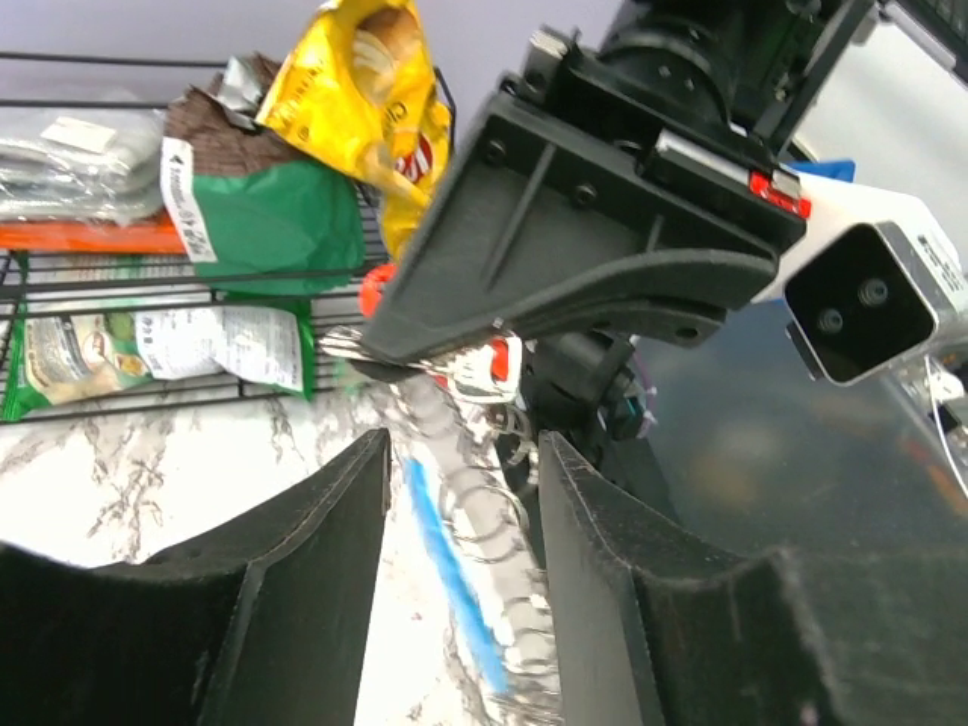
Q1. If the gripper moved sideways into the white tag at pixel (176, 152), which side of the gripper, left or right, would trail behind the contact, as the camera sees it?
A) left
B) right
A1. B

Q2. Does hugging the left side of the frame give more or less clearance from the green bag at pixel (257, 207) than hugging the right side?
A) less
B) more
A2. A

